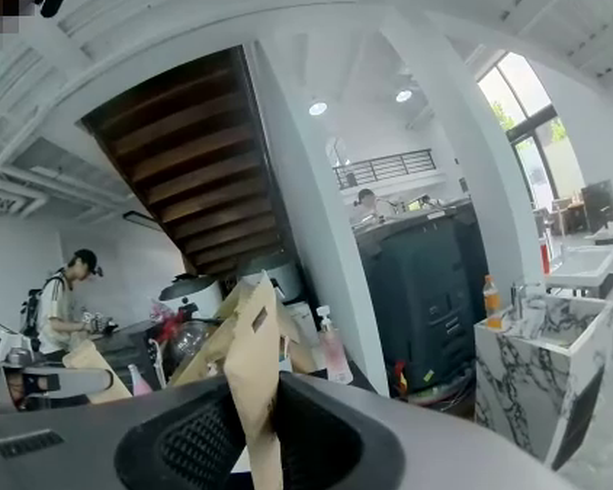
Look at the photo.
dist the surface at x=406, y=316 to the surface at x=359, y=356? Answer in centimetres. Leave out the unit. 31.9
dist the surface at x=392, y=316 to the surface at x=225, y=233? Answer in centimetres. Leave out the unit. 201.4
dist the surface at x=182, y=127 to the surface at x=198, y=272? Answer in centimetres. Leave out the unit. 183.0
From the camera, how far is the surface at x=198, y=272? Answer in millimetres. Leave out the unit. 2631
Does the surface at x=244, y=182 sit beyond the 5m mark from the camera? no
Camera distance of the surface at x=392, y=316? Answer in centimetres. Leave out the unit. 112.5
